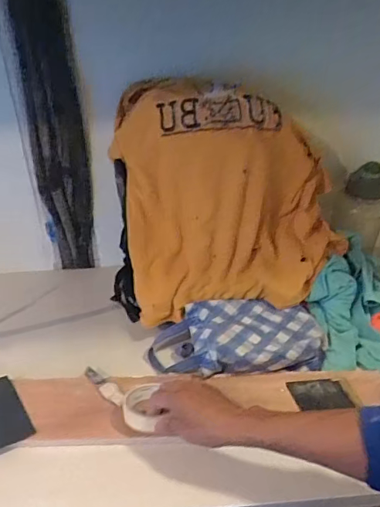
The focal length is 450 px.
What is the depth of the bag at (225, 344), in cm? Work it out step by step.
Opposite edges: (146, 354), (326, 342)
Real span ≈ 32.0 cm
Span in pixels = √((326 - 146)² + (354 - 342)²) = 180 px
Depth = focal length · real span / span in pixels = 450 · 32.0 / 180 = 80.0 cm
